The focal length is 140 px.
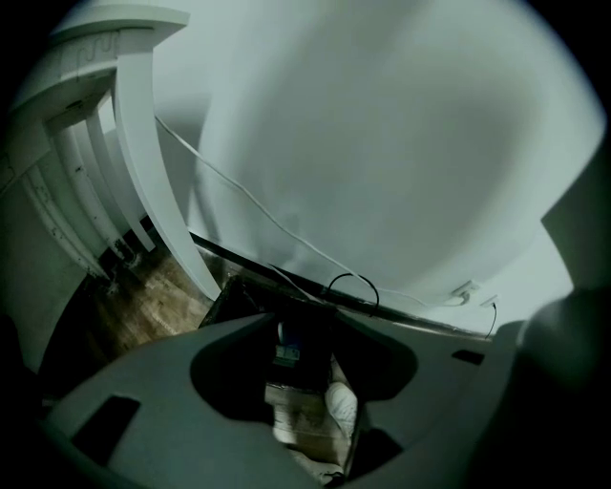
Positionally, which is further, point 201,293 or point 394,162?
point 201,293

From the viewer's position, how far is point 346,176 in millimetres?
264

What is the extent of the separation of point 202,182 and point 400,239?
591 mm

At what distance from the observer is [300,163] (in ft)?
0.893

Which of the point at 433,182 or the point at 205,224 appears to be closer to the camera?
the point at 433,182

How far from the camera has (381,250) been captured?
0.362 metres

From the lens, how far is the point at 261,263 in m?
0.572

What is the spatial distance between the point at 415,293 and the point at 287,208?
53.4 centimetres

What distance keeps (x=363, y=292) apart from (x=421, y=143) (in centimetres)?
50.0

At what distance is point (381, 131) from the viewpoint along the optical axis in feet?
0.620

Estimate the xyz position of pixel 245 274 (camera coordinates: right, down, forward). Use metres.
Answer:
(-0.278, 0.141, 0.631)

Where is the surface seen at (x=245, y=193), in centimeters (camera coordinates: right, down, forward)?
(-16.2, -13.8, 36.0)

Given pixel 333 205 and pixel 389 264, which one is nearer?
pixel 333 205

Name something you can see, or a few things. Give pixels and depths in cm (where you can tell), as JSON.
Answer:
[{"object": "blue-topped cup", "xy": [287, 341], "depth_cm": 43.4}, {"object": "white wall", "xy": [382, 143], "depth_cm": 20.3}, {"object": "white shoe", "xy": [341, 408]}]

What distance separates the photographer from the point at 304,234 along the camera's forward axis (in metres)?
0.403

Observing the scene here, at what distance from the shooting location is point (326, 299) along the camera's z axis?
59.6cm

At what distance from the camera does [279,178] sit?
1.007 ft

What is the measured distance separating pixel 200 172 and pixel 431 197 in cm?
59.9
